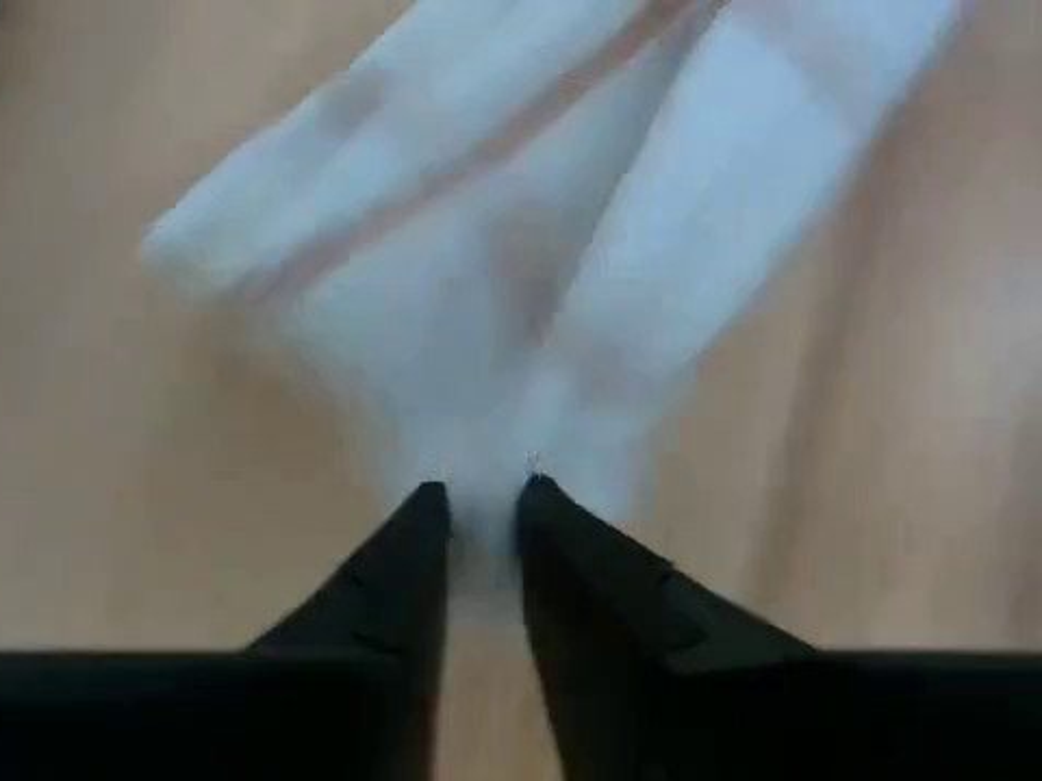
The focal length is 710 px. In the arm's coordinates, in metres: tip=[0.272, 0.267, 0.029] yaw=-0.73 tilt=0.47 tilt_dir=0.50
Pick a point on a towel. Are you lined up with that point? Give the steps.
Towel: pixel (595, 283)
Where the gripper would land: (447, 506)
Gap right in the image: about 0.031 m
Gap up in the image: about 0.046 m
Image right, in the arm's axes = (cos(yaw), sin(yaw)) = (cos(-0.73), sin(-0.73)) = (0.745, -0.667)
Image up, in the arm's axes = (-sin(yaw), cos(yaw)) = (0.667, 0.745)
Move = gap right * image right + gap up * image up = 0.031 * (0.745, -0.667) + 0.046 * (0.667, 0.745) = (0.054, 0.014) m
Goal = tip + move = (0.272, 0.267) + (0.054, 0.014) = (0.326, 0.281) m
Length of the move = sqrt(0.054^2 + 0.014^2) = 0.056 m
Lined up (within 0.02 m)? 0.056 >= 0.02, so no
